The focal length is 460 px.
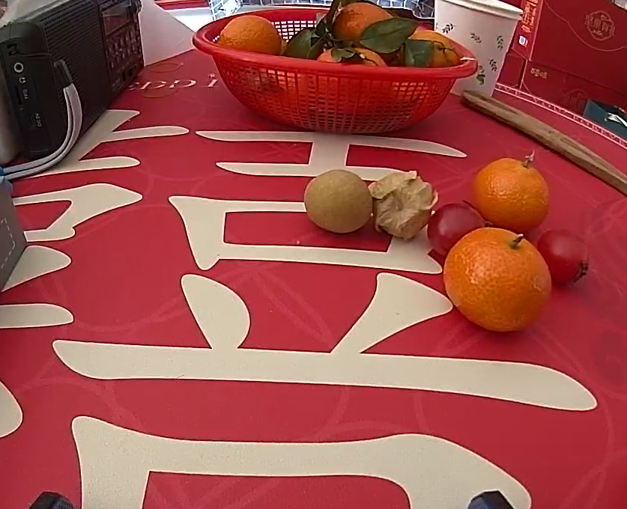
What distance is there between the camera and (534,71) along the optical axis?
120.4cm

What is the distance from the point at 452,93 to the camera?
1.145 ft

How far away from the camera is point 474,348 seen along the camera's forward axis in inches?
5.89

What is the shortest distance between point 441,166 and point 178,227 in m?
0.14

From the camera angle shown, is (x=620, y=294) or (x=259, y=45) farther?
(x=259, y=45)

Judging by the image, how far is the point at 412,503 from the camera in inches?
4.20

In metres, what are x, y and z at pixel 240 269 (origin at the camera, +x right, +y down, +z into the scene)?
(-0.027, 0.005, 0.170)

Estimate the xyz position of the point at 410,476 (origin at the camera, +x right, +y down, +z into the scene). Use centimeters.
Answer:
(2.8, 5.9, 11.3)

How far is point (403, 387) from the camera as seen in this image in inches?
5.32

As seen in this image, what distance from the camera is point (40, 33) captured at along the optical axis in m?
0.19

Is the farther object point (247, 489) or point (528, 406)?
point (528, 406)

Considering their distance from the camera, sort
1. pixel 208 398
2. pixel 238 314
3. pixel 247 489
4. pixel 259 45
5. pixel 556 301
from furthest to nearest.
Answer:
pixel 259 45 > pixel 556 301 > pixel 238 314 > pixel 208 398 > pixel 247 489

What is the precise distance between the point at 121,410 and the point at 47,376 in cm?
3.2

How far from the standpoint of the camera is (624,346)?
0.520 ft

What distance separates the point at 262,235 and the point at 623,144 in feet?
1.21

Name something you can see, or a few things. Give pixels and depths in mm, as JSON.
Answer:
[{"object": "red worktop", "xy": [281, 381], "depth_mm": 133}]

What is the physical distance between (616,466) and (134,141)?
0.915 feet

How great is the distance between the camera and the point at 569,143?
29.1 centimetres
